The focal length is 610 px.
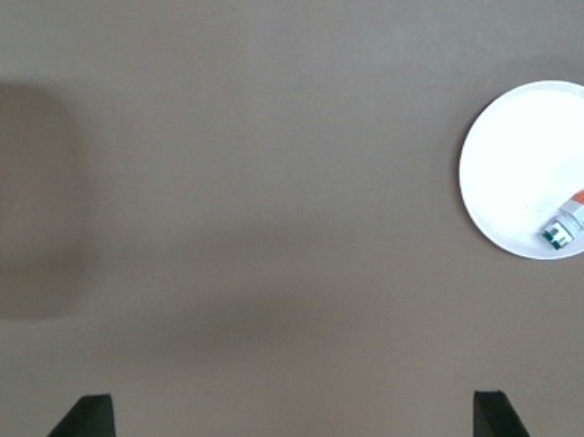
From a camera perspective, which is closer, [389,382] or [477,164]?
[477,164]

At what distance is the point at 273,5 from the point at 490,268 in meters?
0.360

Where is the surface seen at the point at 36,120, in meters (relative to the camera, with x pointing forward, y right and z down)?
(0.655, -0.269, -0.105)

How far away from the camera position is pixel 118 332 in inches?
27.06

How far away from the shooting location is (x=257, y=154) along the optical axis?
0.644 meters

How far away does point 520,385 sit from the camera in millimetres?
664

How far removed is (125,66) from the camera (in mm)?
640

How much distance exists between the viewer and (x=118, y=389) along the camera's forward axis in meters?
0.698

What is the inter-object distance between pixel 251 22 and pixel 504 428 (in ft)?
1.840

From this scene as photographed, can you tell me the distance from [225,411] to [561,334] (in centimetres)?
37.8

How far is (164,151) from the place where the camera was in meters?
0.651

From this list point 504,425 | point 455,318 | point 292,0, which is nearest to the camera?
point 504,425

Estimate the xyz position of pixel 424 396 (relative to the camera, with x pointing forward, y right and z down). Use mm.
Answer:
(674, 146, 197)

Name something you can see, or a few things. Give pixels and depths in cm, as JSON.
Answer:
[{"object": "white plate", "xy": [520, 173], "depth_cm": 62.4}]

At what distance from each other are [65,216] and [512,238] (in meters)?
0.477

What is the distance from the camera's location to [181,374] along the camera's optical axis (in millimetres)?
690

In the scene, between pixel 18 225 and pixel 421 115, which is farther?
pixel 18 225

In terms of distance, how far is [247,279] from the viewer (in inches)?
26.25
